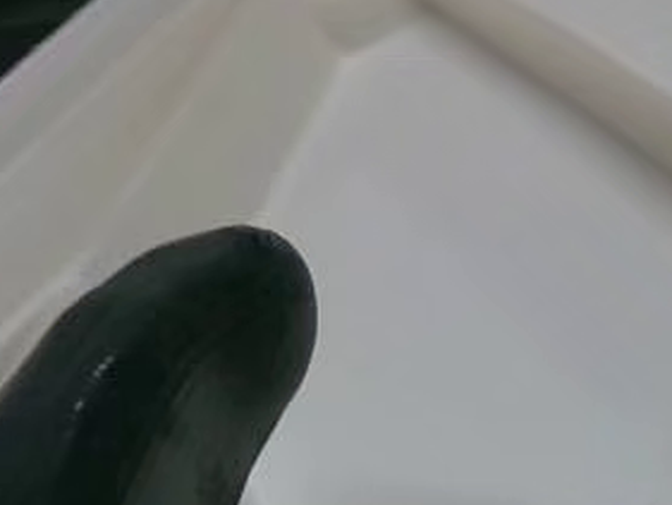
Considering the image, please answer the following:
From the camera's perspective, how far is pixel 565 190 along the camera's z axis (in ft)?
0.604

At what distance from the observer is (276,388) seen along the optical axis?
0.321 ft

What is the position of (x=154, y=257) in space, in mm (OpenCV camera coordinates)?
(-16, 0, 95)

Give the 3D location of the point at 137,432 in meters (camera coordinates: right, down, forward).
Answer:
(-0.013, 0.012, 0.070)

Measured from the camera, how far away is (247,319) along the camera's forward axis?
89 mm

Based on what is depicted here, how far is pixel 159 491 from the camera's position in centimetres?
7.3

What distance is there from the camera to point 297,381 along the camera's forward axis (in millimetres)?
106

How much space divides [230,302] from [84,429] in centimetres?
2.1

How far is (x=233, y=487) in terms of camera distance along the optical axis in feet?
0.294

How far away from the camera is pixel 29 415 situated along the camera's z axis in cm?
6.9

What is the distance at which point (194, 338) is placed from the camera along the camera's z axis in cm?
7.9

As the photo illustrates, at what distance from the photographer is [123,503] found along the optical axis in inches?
2.70

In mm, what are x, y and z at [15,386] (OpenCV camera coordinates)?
(-23, 10, 76)
